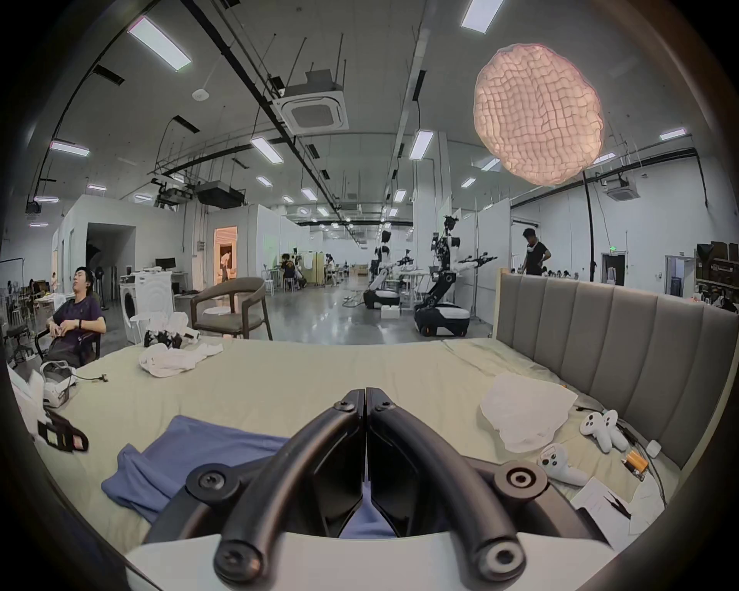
Prompt: Would you say the point at <454, 177> is behind the point at <392, 272>, depth-wise, from the camera's view?
Response: yes

Prompt: What's the depth to the point at <225, 268> (m)? Leave out the unit.
Response: 6.48

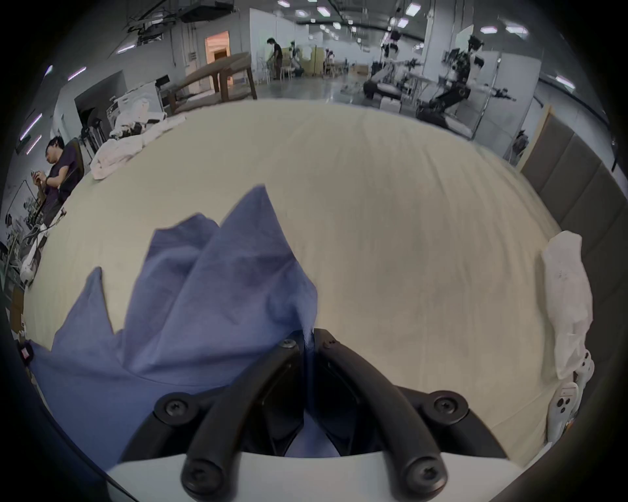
Prompt: Would you say the point at <334, 351> is behind the point at <337, 189>, depth-wise, from the camera's view?
Response: no

Prompt: What's the depth to the point at <337, 286> (m)? Leave out the unit.
Response: 0.15

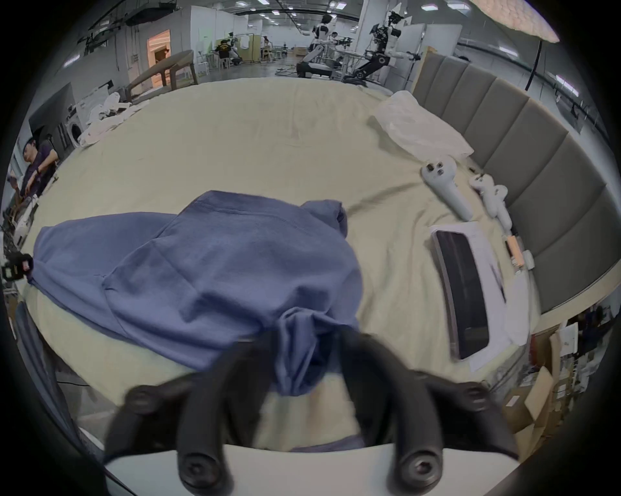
Prompt: Would you say the point at <365, 280> is behind the point at <349, 201>, depth-wise, from the camera's view?
Response: no

Prompt: What's the depth to the point at <419, 222> (m)? Leave out the unit.
Response: 0.22

